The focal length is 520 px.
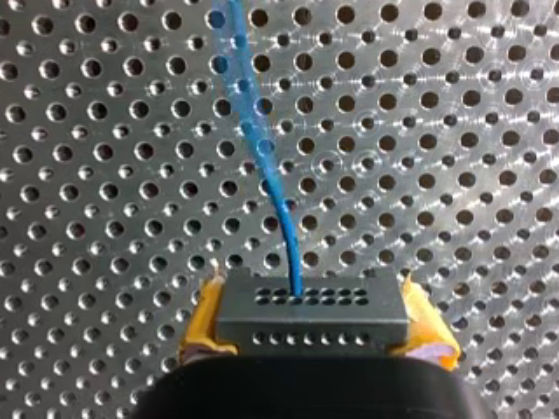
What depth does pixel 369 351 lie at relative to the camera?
0.111 metres

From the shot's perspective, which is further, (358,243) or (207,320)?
(358,243)

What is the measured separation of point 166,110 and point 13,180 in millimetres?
87

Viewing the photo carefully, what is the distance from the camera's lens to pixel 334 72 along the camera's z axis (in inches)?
9.90

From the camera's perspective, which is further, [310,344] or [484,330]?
[484,330]

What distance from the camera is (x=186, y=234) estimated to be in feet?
0.903

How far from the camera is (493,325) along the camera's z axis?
28.4 cm

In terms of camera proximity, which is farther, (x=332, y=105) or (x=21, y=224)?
(x=21, y=224)

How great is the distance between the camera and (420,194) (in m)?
0.264

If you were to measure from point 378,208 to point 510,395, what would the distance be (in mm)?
136

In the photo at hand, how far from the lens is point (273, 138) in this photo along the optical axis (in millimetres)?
261

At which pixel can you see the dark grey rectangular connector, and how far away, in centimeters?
(315, 315), 11.1 centimeters

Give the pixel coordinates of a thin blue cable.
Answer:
[290, 234]

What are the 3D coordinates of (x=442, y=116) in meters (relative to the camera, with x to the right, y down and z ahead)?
(0.080, -0.045, 0.254)

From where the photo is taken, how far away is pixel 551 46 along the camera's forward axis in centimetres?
24.4

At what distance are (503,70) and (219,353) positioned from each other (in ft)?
0.671

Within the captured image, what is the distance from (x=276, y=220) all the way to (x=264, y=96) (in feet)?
0.209

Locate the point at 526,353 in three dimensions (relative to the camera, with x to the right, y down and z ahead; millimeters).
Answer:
(139, 81, 290)

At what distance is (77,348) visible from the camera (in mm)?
298
